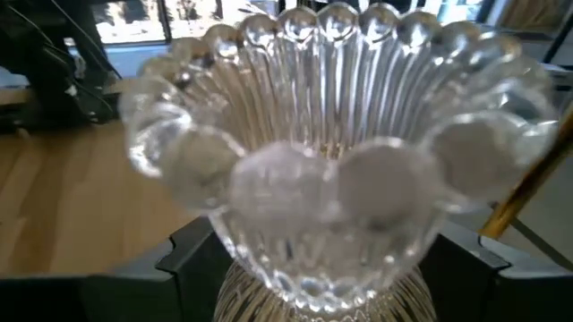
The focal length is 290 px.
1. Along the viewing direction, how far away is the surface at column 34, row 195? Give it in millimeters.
387
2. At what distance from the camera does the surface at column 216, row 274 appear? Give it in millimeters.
80
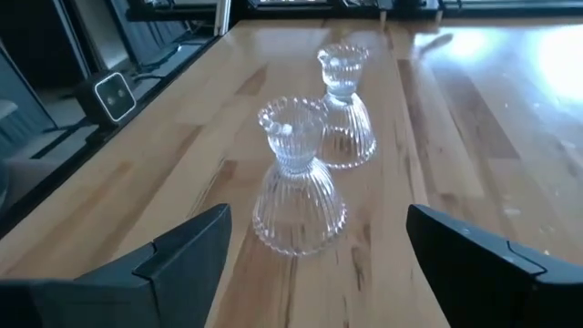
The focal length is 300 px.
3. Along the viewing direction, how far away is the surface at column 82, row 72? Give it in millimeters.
2237
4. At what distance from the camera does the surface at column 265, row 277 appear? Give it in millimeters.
182
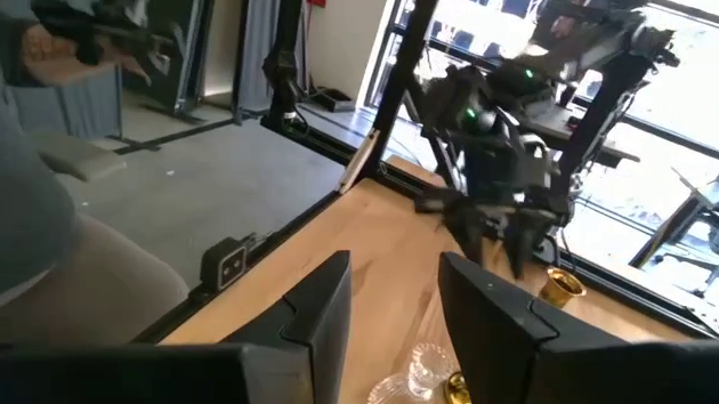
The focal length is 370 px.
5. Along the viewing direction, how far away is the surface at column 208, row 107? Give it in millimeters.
2771
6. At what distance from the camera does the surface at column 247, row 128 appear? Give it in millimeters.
2700
